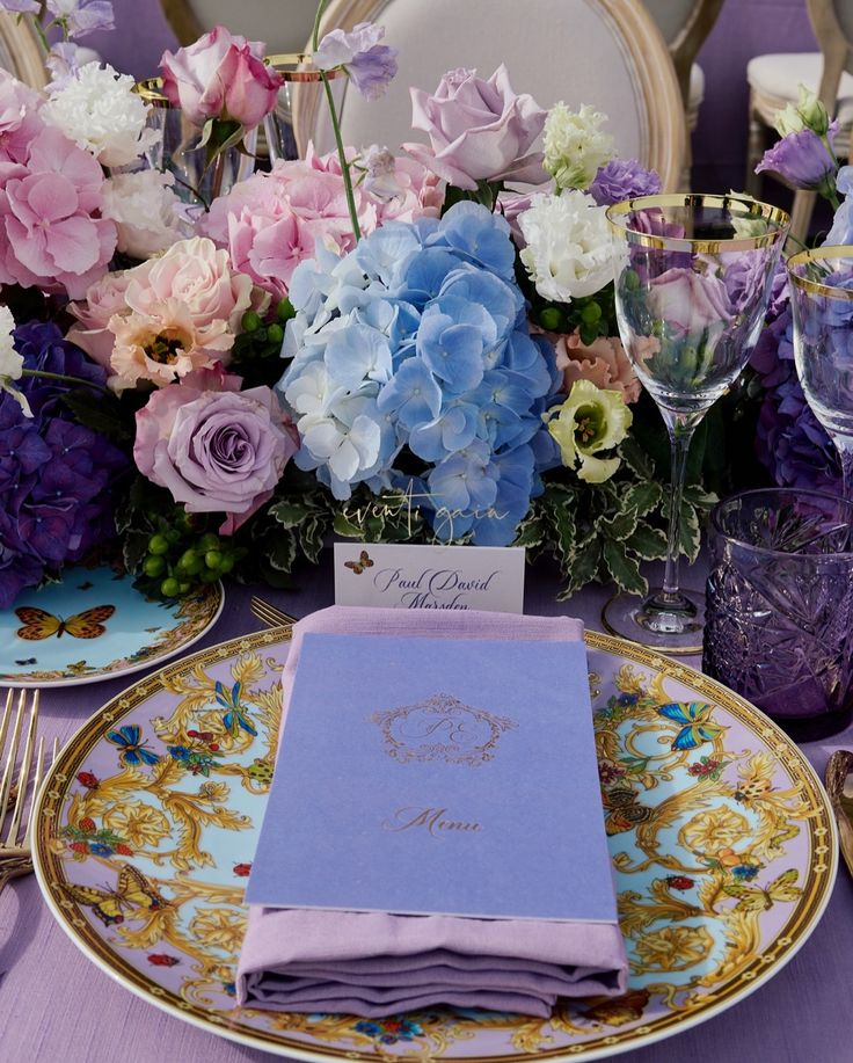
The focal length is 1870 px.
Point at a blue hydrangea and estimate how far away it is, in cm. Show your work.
Pixel: (422, 373)
Opposite edges: (376, 232), (480, 543)
Size in the image = √((480 − 376)² + (543 − 232)²) = 328 px
True size ≈ 15.6 cm
Distance from the camera = focal length × true size ÷ size in the image = 1870 × 15.6 ÷ 328 = 88.9 cm
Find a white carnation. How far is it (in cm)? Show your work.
Pixel: (567, 246)
Opposite edges: (556, 195), (576, 297)
Size in the image = √((576 − 556)² + (297 − 195)²) = 104 px
True size ≈ 4.9 cm
Distance from the camera = focal length × true size ÷ size in the image = 1870 × 4.9 ÷ 104 = 88.1 cm
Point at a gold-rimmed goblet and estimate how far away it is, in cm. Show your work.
Pixel: (687, 350)
Opposite edges: (660, 649), (701, 197)
Size in the image = √((701 − 660)² + (649 − 197)²) = 454 px
True size ≈ 20.6 cm
Distance from the camera = focal length × true size ÷ size in the image = 1870 × 20.6 ÷ 454 = 84.9 cm
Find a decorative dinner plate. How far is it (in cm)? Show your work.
Pixel: (661, 820)
Opposite edges: (35, 843), (835, 866)
Size in the image = √((835 − 35)² + (866 − 843)²) = 800 px
True size ≈ 31.7 cm
Distance from the camera = focal length × true size ÷ size in the image = 1870 × 31.7 ÷ 800 = 74.1 cm
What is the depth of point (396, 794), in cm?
73.0
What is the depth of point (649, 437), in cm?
97.8
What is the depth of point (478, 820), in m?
0.72
